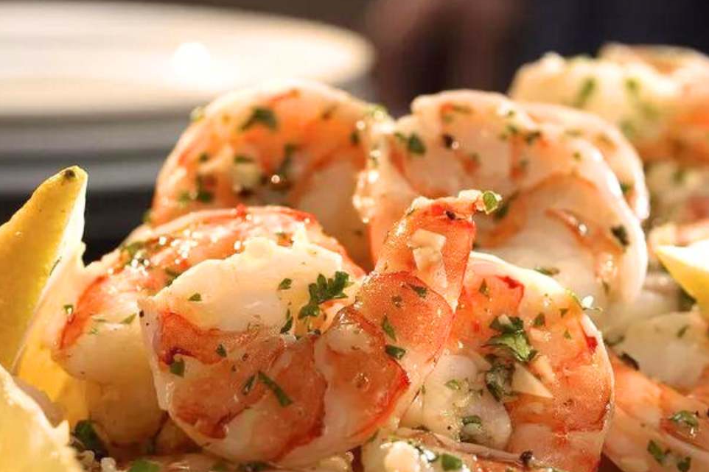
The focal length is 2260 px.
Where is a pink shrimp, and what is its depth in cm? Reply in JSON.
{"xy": [308, 361], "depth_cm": 37.1}
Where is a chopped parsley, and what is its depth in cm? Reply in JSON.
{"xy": [325, 291], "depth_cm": 38.2}
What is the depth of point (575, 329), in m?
0.399
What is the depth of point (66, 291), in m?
0.406
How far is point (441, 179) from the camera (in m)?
0.437
